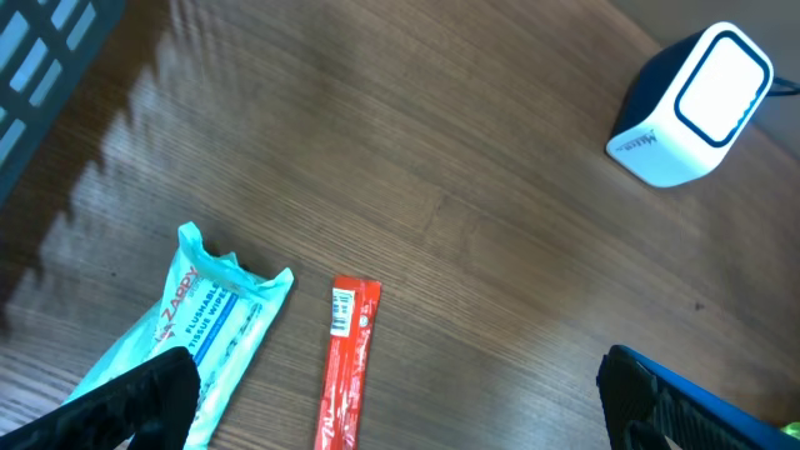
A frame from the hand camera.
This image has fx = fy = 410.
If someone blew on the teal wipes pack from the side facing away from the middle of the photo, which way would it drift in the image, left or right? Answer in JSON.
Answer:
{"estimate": "right"}
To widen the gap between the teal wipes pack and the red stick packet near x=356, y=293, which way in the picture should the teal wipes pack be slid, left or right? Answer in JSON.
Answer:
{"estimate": "left"}
